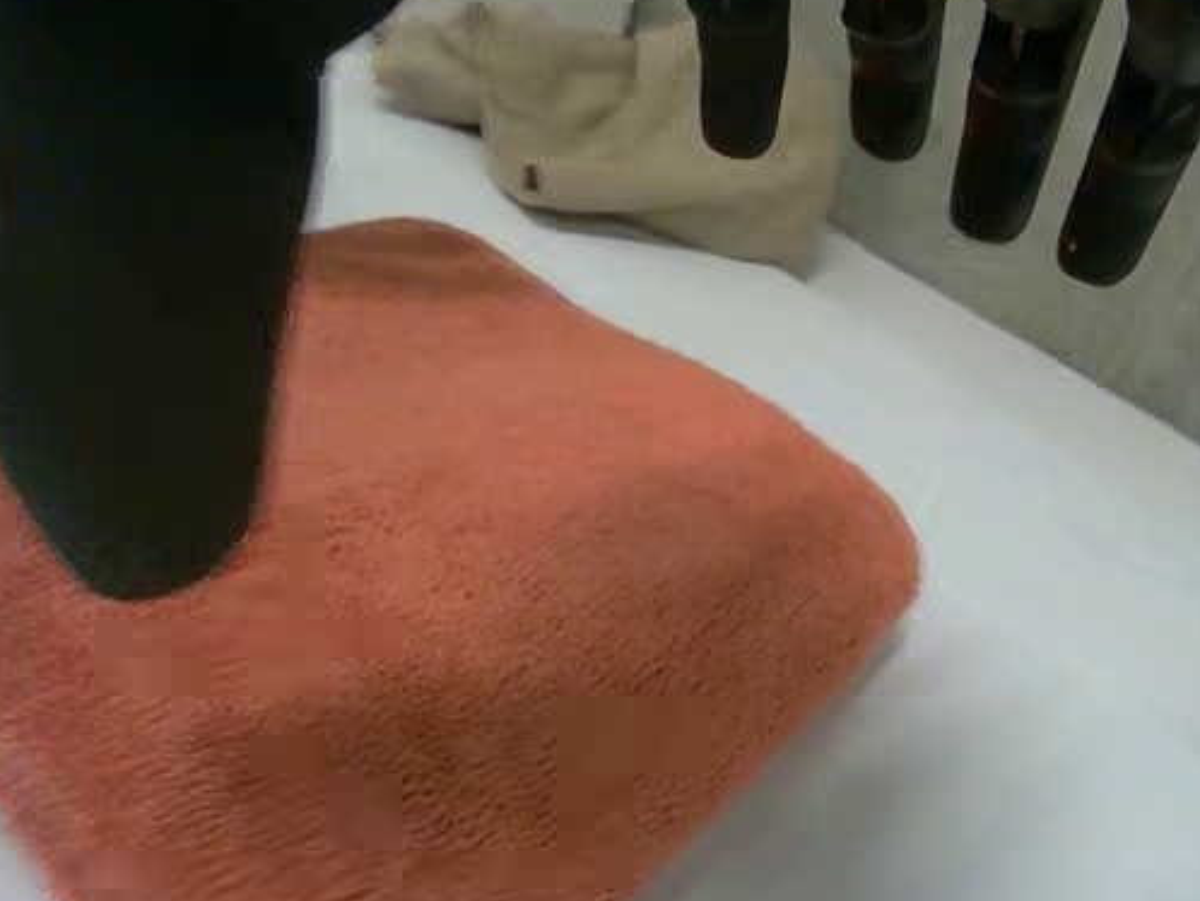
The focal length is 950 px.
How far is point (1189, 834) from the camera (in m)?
0.259
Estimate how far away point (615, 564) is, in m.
0.204
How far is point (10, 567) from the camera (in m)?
0.172
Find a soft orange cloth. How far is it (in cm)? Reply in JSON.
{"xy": [338, 791], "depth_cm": 15.3}
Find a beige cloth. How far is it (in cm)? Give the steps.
Position in the image: (584, 116)
Endpoints: (374, 72), (835, 164)
Apparent size = √((835 - 374)² + (164 - 72)²) = 470 px
Real size ≈ 29.7 cm
Depth = focal length × real size / apparent size = 950 × 29.7 / 470 = 60.0 cm
